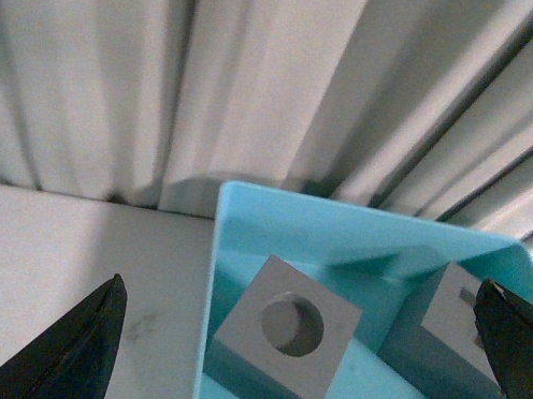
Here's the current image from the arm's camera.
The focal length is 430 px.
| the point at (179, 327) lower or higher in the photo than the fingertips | Lower. |
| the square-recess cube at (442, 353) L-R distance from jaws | Right by 15cm. |
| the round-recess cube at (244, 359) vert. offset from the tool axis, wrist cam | Down by 18cm. |
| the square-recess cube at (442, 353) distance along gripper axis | 16cm. |
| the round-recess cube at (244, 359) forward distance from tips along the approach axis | 12cm. |
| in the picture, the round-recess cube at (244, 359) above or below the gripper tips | Below. |
